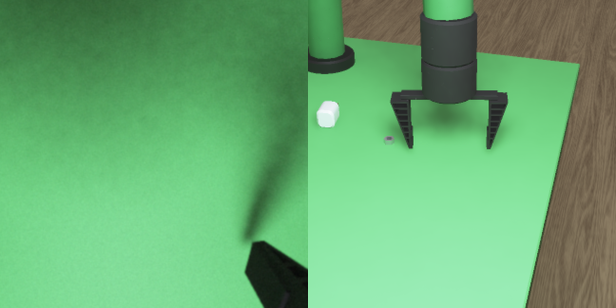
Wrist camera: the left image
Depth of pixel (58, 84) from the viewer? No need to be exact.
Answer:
~8 cm
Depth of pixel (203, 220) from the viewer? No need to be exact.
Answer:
~10 cm
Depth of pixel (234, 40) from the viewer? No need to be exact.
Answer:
~9 cm
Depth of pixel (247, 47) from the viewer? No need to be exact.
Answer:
~9 cm
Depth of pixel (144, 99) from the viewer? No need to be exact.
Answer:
~9 cm
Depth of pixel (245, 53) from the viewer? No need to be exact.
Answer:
~9 cm
